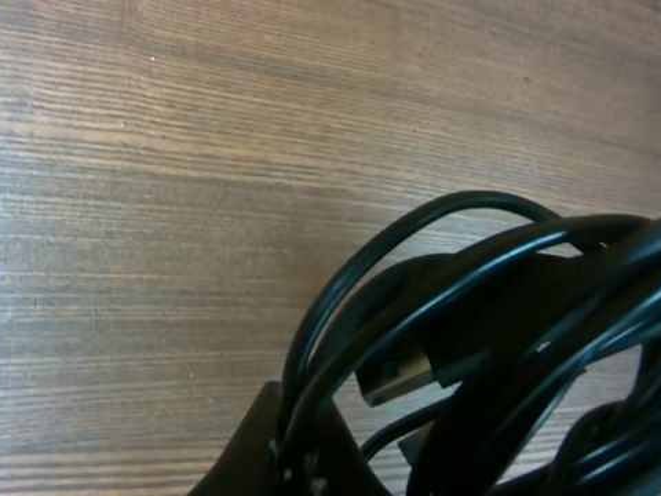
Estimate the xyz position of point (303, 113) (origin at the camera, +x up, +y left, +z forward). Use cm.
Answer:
(6.5, 1.3, 21.8)

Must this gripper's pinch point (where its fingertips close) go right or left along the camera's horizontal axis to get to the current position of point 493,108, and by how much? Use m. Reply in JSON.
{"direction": "right", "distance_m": 0.102}

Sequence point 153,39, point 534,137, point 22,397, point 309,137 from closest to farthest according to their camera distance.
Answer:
point 22,397
point 153,39
point 309,137
point 534,137

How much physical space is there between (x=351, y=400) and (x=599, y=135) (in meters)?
0.232

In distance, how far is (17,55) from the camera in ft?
0.555

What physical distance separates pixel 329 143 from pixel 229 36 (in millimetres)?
68

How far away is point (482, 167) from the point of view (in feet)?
0.856

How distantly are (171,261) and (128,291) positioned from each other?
0.86 inches

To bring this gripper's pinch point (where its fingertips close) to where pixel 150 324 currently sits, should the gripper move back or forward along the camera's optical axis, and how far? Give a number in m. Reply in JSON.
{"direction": "forward", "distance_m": 0.094}

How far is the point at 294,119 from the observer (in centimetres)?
21.6

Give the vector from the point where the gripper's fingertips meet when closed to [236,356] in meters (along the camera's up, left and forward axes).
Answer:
(-0.016, 0.036, 0.109)

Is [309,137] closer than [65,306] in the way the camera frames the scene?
No

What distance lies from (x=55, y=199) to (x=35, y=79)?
49 millimetres

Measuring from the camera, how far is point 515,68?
27.1 cm

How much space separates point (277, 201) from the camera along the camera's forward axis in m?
0.212

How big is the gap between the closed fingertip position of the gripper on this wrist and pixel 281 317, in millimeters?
119

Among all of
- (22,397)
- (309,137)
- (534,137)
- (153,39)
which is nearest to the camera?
(22,397)

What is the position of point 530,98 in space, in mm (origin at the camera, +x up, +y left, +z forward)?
(90, -119, 276)

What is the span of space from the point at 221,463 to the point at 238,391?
0.150m

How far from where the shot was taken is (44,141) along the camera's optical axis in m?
0.173

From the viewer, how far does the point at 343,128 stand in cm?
22.6

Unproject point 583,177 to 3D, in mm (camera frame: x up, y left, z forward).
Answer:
(45, -159, 293)

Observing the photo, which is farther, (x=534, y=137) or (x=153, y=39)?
(x=534, y=137)

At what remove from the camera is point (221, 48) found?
0.662ft

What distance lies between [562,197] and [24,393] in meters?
0.304

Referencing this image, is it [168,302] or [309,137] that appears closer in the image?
[168,302]

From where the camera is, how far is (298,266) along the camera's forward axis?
21.6cm
